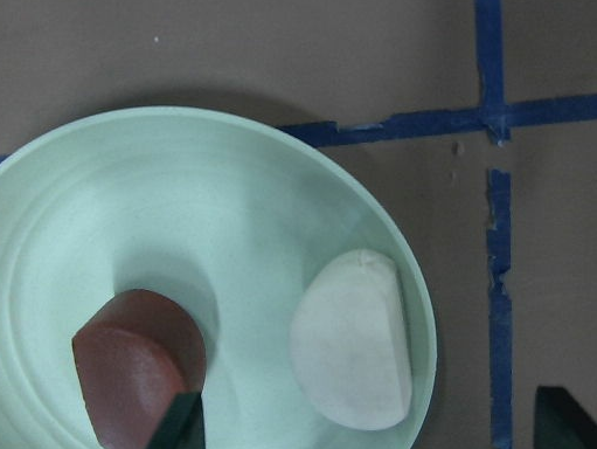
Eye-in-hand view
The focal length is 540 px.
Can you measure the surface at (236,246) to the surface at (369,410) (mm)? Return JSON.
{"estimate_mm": 83}
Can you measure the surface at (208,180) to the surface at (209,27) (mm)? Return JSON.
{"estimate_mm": 58}
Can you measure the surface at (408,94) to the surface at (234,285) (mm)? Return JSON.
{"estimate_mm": 106}
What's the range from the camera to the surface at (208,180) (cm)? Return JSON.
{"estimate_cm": 21.6}
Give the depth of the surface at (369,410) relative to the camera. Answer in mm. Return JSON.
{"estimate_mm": 200}
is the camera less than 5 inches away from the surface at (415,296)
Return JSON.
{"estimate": false}
